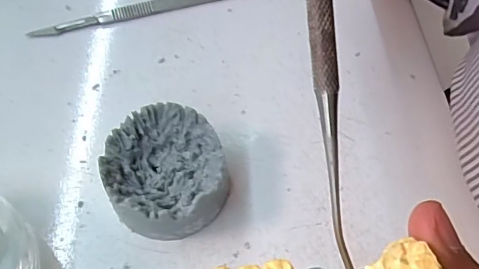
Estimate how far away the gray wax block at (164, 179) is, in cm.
19.8
